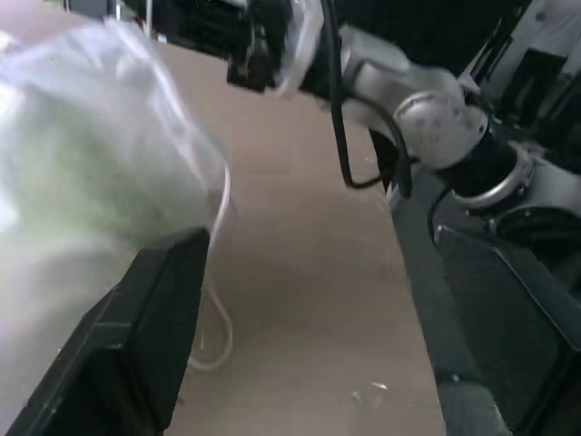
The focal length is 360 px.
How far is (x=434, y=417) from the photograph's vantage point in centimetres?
22.6

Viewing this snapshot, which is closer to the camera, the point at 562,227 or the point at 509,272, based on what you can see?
the point at 509,272

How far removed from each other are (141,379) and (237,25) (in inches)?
8.20

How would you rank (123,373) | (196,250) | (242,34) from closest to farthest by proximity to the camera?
1. (123,373)
2. (196,250)
3. (242,34)

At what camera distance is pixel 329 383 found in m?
0.224

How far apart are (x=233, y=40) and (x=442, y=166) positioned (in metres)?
0.175

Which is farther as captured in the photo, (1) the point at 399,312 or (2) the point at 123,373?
(1) the point at 399,312

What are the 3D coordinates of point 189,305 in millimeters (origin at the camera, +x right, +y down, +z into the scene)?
(-23, 20, 81)

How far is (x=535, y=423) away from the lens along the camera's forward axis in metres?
0.063

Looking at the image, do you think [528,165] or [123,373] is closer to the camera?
[123,373]

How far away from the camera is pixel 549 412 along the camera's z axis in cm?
6.1

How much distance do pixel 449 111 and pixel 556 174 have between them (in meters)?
0.115

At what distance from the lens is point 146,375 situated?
0.062 m

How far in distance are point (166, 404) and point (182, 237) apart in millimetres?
35

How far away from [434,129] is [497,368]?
0.676 ft

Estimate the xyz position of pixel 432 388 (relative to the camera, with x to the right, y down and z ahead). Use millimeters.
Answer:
(97, 116, 242)

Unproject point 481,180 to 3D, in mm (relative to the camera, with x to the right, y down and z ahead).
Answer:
(150, -30, 279)

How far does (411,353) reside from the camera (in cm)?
25.9

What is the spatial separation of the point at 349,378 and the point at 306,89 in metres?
0.190

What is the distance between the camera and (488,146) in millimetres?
264

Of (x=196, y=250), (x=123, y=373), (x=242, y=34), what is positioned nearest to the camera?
(x=123, y=373)

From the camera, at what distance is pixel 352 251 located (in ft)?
1.060

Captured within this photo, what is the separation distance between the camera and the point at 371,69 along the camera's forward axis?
0.740 feet
